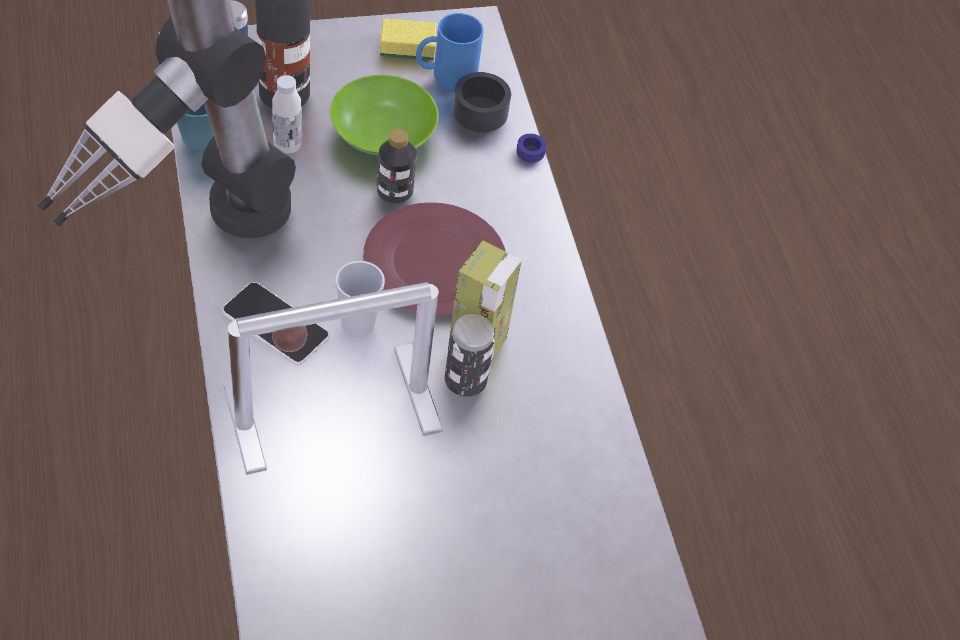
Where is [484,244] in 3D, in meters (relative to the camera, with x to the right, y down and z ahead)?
(0.007, -0.109, 2.086)

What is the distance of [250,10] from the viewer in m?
3.913

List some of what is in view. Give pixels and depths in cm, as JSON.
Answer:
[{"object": "plate", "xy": [427, 247], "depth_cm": 232.0}, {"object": "jar", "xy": [469, 355], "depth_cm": 206.9}]

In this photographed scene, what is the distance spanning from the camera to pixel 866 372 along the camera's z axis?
338.3 cm

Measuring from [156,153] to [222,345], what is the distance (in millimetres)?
377

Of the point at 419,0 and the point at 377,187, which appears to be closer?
the point at 377,187

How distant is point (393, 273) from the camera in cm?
227.9

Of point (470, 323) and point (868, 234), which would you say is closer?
point (470, 323)

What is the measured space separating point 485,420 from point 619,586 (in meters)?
0.321

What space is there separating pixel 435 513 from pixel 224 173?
0.627 meters

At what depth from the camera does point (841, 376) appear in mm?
3369

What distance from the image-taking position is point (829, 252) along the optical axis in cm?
359.4

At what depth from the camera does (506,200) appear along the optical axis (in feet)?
7.879

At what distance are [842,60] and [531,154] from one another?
6.183 ft

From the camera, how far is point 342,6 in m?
3.958

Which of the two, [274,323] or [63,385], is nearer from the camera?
[274,323]

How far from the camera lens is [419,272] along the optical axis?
228.8cm

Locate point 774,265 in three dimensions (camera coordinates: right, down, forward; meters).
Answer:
(0.727, -0.134, 3.552)
